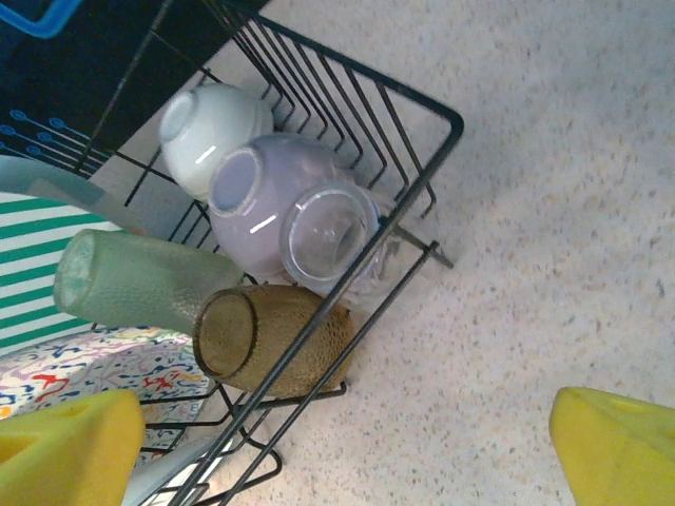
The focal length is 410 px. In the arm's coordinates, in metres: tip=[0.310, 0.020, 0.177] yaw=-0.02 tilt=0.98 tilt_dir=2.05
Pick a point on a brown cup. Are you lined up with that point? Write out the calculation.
Brown cup: at (269, 337)
Spot straight below the gripper: (524, 409)
Offset right in the image ≈ -0.100 m
Offset up in the image ≈ 0.036 m
Image right, in the arm's axes = (cos(yaw), sin(yaw)) = (cos(-0.02), sin(-0.02)) = (1.000, -0.020)
Image up, in the arm's axes = (-sin(yaw), cos(yaw)) = (0.020, 1.000)
Move = offset right * image right + offset up * image up = -0.100 * (1.000, -0.020) + 0.036 * (0.020, 1.000) = (-0.099, 0.038) m
Goal = tip + move = (0.310, 0.020) + (-0.099, 0.038) = (0.211, 0.058) m
Distance to move = sqrt((-0.099)^2 + 0.038^2) = 0.106 m
Lined up (within 0.02 m)? 0.106 >= 0.02, so no
